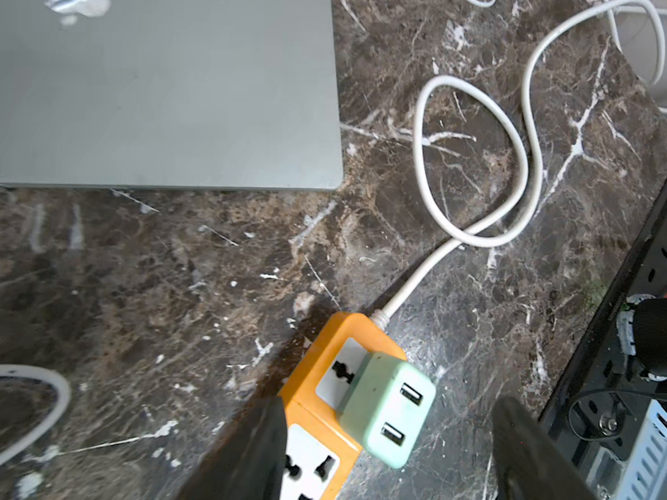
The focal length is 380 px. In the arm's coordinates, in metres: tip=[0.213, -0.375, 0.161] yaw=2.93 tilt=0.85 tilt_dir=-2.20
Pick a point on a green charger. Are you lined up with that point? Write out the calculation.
Green charger: pixel (388, 400)
Going straight down, the gripper lands at: (281, 365)
Gap right in the image ≈ 0.037 m
Gap up in the image ≈ -0.010 m
Image right, in the arm's axes = (cos(yaw), sin(yaw)) = (cos(2.93), sin(2.93)) = (-0.978, 0.210)
Image up, in the arm's axes = (-sin(yaw), cos(yaw)) = (-0.210, -0.978)
Move = gap right × image right + gap up × image up = 0.037 × (-0.978, 0.210) + (-0.010) × (-0.210, -0.978) = (-0.034, 0.018) m
Goal = tip + move = (0.213, -0.375) + (-0.034, 0.018) = (0.179, -0.357) m
Length of the move = √((-0.034)² + 0.018²) = 0.038 m
Lined up (within 0.02 m)? 0.038 ≥ 0.02, so no
